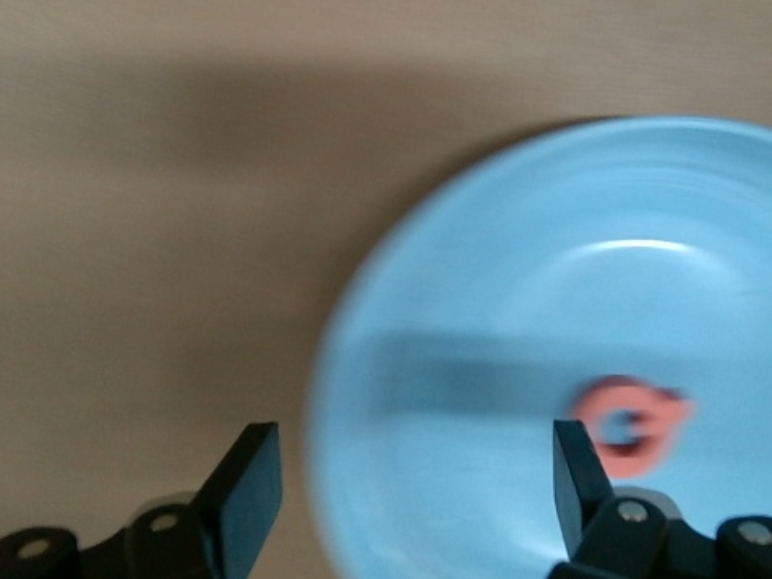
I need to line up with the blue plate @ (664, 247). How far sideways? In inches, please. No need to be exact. 3 inches right.
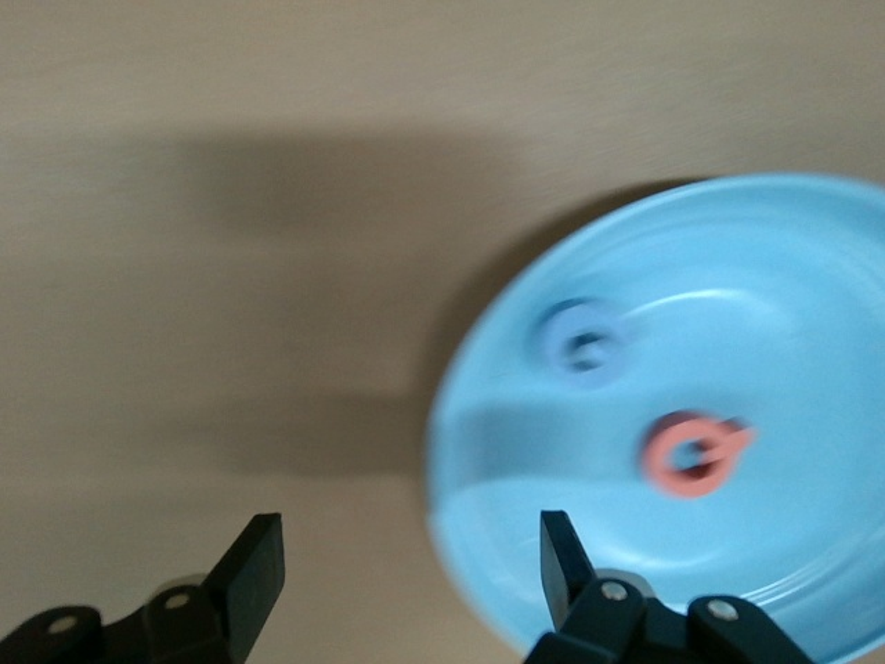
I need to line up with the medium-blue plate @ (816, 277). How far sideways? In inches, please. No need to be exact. 5 inches right.
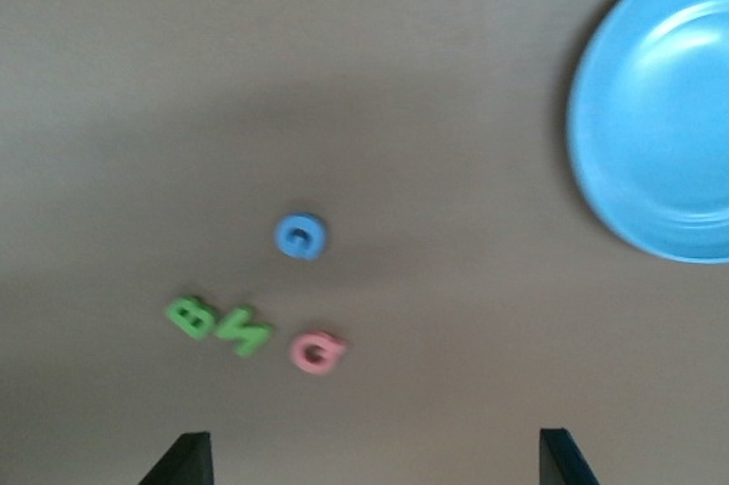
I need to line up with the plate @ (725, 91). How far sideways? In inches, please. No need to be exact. 8 inches right.
